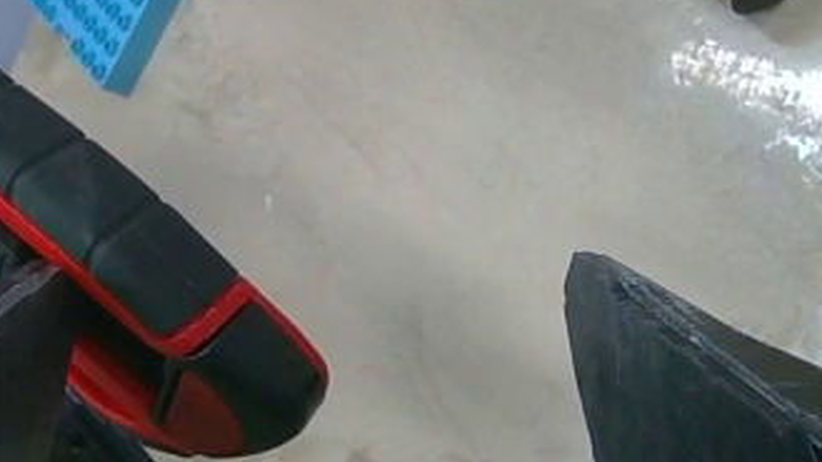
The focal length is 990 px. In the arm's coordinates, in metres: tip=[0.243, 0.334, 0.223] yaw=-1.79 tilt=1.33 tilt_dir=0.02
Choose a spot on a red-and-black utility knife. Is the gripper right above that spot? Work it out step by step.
Red-and-black utility knife: at (3, 146)
Going straight down, the gripper lands at: (312, 278)
Error right in the image ≈ -0.022 m
Error up in the image ≈ 0.017 m
Image right, in the arm's axes = (cos(yaw), sin(yaw)) = (cos(-1.79), sin(-1.79)) = (-0.217, -0.976)
Image up, in the arm's axes = (-sin(yaw), cos(yaw)) = (0.976, -0.217)
Move = error right · image right + error up · image up = -0.022 · (-0.217, -0.976) + 0.017 · (0.976, -0.217) = (0.021, 0.018) m
Target = tip + move = (0.243, 0.334) + (0.021, 0.018) = (0.264, 0.352) m
Distance to move = √(0.021² + 0.018²) = 0.028 m
Lined up (within 0.02 m)? 0.028 ≥ 0.02, so no
